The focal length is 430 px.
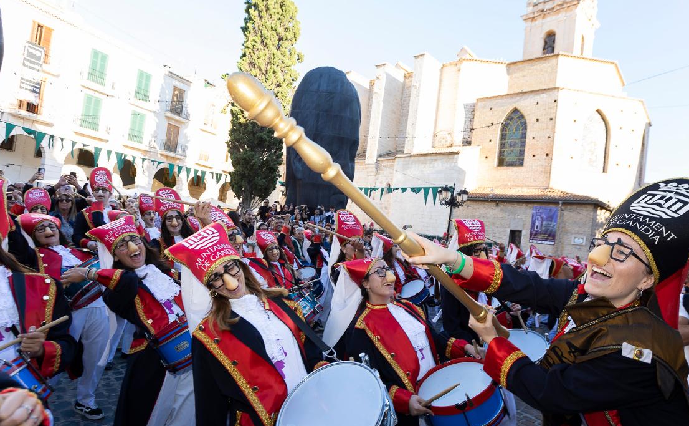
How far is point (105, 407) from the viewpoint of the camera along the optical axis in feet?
16.3

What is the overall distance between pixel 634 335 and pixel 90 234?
443cm

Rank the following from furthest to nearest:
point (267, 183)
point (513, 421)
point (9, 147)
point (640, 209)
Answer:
point (9, 147) → point (267, 183) → point (513, 421) → point (640, 209)

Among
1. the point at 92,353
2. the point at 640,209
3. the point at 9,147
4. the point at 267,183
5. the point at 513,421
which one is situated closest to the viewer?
the point at 640,209

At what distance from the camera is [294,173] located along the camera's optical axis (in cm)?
1887

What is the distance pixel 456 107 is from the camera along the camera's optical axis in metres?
36.8

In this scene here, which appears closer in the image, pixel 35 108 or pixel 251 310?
pixel 251 310

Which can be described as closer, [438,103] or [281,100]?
[281,100]

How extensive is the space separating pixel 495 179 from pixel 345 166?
1807 centimetres

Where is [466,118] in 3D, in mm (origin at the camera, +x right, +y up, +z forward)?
(10361, 7983, 37146)

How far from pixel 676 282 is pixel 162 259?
492 cm

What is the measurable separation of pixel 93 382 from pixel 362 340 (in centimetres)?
340

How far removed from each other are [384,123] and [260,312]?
37.5 meters

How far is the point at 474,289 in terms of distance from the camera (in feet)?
8.28

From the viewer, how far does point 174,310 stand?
3.95m

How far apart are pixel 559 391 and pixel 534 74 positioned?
38.2 metres

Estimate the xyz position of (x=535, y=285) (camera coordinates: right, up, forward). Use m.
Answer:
(1.19, -0.45, 2.72)

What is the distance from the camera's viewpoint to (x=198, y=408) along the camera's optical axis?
2850 millimetres

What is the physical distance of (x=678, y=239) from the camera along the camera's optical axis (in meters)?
2.03

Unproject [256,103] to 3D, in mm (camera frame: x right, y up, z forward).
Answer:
(-309, 384, 1523)

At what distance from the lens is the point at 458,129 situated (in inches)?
1460

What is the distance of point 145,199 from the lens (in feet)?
28.8

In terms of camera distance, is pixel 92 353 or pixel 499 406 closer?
pixel 499 406
